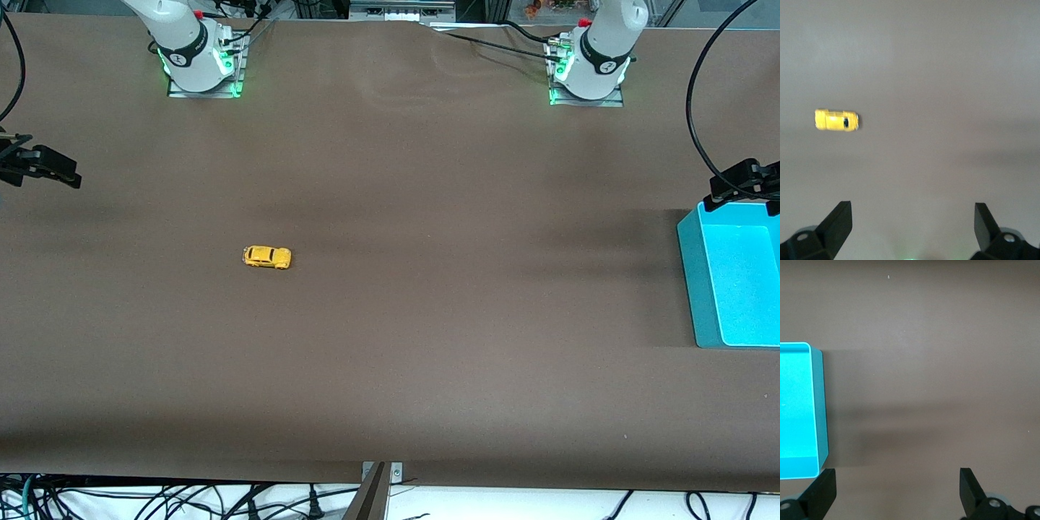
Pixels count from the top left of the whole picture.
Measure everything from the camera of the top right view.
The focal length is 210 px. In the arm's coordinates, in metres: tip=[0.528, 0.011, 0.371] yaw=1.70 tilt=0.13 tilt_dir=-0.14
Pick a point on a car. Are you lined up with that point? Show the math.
Car: at (836, 120)
Spot straight below the gripper: (928, 119)
Offset right in the picture ≈ -0.216 m
Offset up in the picture ≈ 0.005 m
Picture right, in the arm's axes = (cos(yaw), sin(yaw)) = (cos(1.70), sin(1.70)) = (-0.129, 0.992)
Picture up, in the arm's axes = (-sin(yaw), cos(yaw)) = (-0.992, -0.129)
Move = offset right × picture right + offset up × picture up = -0.216 × (-0.129, 0.992) + 0.005 × (-0.992, -0.129) = (0.023, -0.215) m
New position = tip + move = (0.528, 0.011) + (0.023, -0.215) = (0.551, -0.204) m
Distance to move = √(0.023² + (-0.215)²) = 0.216 m
Lined up (within 0.02 m)? 0.216 ≥ 0.02, so no
